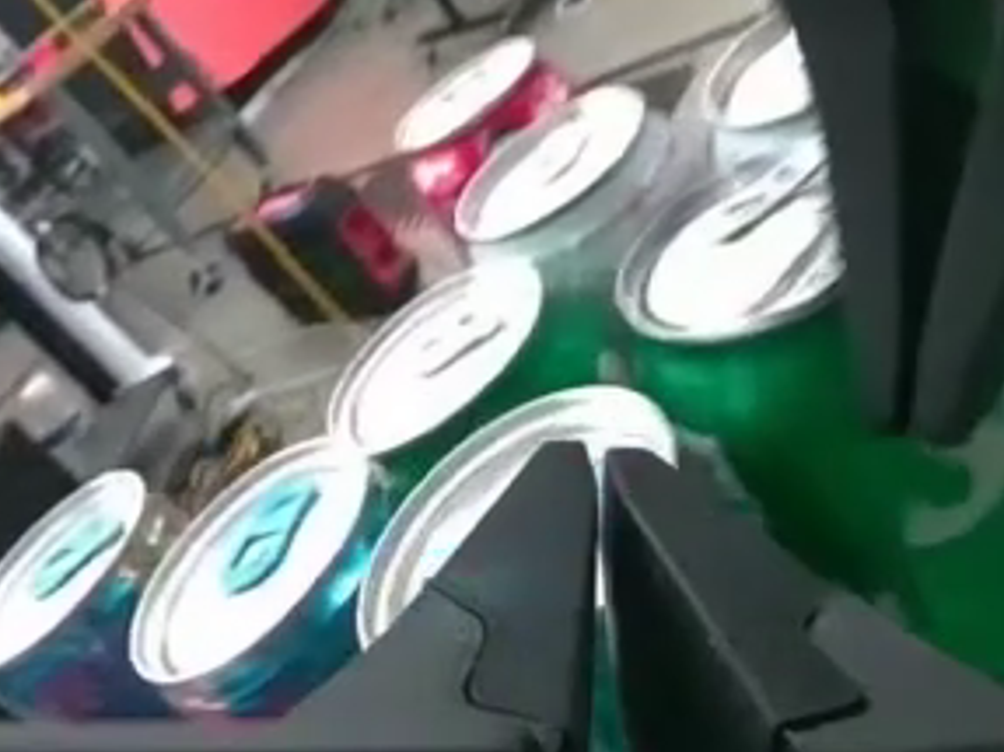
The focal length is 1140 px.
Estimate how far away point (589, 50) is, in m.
3.701
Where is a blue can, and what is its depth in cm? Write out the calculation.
Position in the image: (246, 634)
Opposite edges: (166, 696), (381, 481)
Size in pixels = √((381 − 166)² + (696 − 481)²) = 304 px
Actual size ≈ 4.6 cm
Depth = focal length × actual size / size in pixels = 1140 × 4.6 / 304 = 17.2 cm
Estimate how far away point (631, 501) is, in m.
0.090
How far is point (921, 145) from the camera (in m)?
0.147
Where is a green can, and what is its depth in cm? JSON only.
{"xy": [960, 529], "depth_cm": 18.8}
